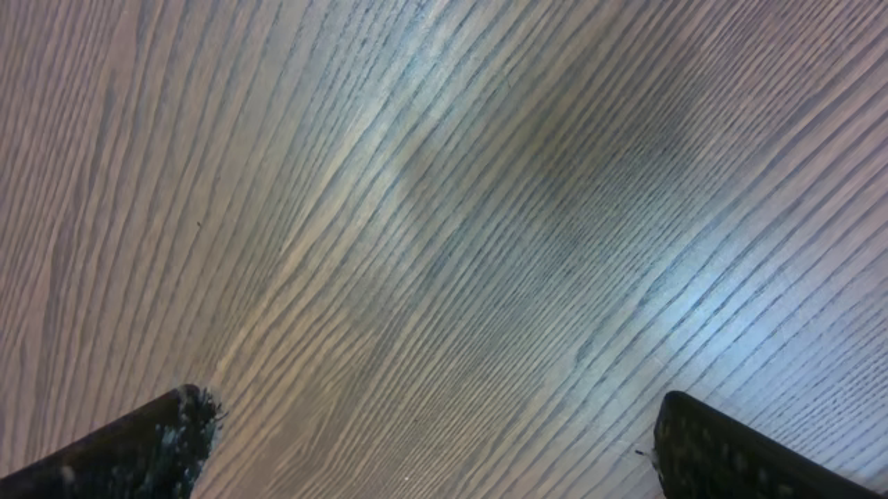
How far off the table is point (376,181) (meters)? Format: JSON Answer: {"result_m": 0.000}
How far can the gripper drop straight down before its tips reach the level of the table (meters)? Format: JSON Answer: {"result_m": 0.150}
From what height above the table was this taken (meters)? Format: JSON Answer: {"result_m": 0.227}
